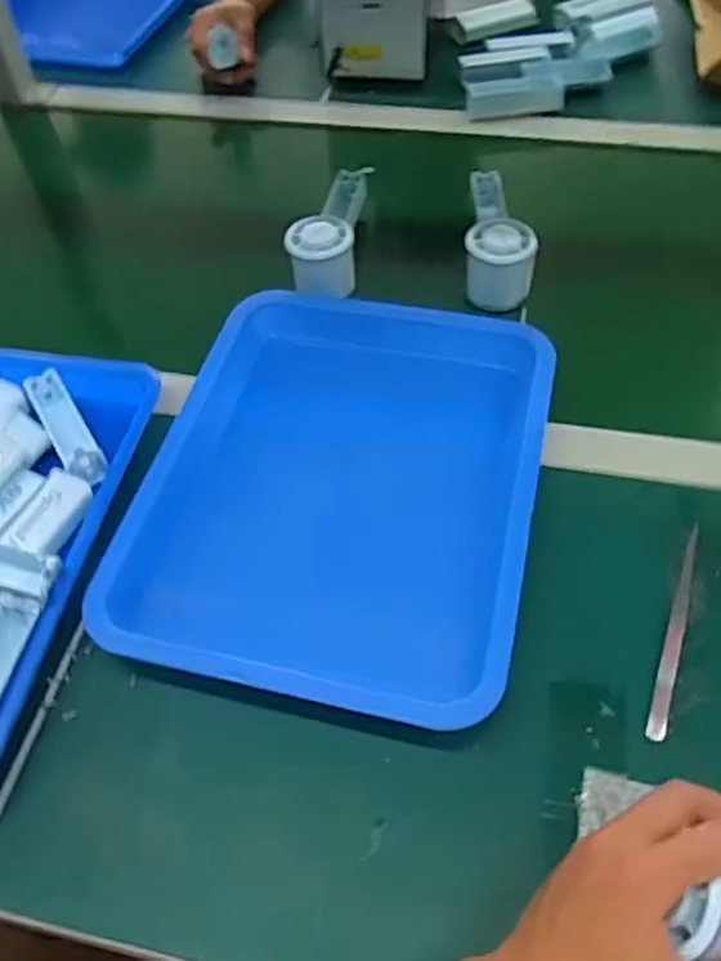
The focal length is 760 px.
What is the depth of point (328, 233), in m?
0.668
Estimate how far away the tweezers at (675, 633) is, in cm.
47.3
